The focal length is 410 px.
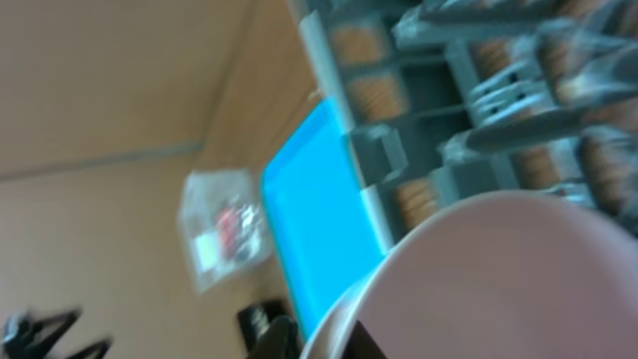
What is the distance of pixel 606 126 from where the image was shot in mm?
177

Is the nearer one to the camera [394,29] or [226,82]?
[394,29]

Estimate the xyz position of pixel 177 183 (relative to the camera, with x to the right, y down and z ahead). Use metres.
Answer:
(-0.378, 0.012, 1.079)

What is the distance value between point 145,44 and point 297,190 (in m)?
0.297

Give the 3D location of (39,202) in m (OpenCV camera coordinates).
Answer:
(-0.662, 0.054, 0.944)

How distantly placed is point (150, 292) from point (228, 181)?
506mm

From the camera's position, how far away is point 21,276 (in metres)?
0.907

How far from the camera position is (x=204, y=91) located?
2.519 feet

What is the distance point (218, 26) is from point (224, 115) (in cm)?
23.6

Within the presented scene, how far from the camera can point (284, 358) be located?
7.6 cm

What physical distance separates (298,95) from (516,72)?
301 mm

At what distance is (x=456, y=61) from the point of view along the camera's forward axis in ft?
0.758

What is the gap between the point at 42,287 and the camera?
36.19 inches

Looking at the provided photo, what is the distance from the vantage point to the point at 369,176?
0.645ft

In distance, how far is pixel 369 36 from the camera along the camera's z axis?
0.712ft

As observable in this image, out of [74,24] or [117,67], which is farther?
[117,67]

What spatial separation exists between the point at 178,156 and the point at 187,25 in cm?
59.3

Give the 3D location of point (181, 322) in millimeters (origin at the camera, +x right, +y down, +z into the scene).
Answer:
(-354, 367, 1023)

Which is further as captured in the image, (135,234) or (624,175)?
(135,234)

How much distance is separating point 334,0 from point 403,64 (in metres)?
0.049

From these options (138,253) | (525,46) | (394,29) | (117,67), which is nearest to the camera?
(525,46)

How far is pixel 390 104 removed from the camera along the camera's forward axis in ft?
0.687

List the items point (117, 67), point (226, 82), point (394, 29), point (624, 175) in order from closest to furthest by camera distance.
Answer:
point (624, 175) < point (394, 29) < point (117, 67) < point (226, 82)
